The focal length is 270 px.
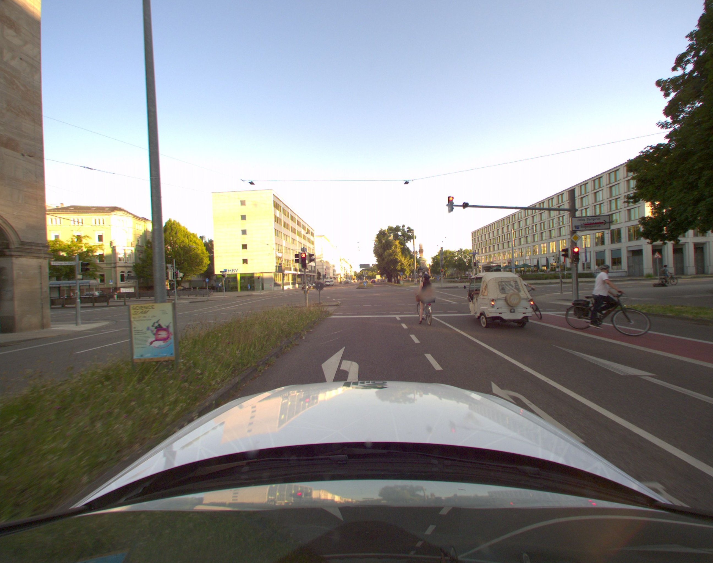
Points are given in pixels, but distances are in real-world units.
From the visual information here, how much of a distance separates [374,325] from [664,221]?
17.4 m

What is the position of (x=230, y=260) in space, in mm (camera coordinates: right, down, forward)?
(-29672, -4447, 60658)

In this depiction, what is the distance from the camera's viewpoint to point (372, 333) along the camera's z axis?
7.72 meters

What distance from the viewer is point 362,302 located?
62.5ft

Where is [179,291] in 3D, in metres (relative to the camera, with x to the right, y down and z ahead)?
(-26.25, 1.62, 38.56)

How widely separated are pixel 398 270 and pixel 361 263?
15784mm

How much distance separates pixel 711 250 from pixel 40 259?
8863 centimetres

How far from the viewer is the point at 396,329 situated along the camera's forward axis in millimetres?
8310

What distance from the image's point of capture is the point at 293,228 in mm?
77848

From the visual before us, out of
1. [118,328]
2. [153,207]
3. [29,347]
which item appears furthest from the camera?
[118,328]

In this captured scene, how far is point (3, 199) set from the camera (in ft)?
35.5

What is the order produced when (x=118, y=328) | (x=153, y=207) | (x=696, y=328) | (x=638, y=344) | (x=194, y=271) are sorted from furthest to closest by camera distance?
(x=194, y=271)
(x=118, y=328)
(x=696, y=328)
(x=638, y=344)
(x=153, y=207)

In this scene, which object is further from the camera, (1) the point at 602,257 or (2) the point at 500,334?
(1) the point at 602,257

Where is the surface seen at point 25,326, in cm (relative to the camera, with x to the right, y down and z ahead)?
(-1432, 198, 1137)

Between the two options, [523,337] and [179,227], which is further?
[179,227]

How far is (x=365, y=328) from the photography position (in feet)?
27.6

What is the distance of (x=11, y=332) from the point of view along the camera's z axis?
11.1 metres

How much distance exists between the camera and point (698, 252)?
5053 centimetres

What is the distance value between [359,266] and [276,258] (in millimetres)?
21756

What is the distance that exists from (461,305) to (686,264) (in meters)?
65.7

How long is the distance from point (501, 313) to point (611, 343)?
2.48m

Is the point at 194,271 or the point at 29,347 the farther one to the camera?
the point at 194,271

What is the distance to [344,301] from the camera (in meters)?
20.4
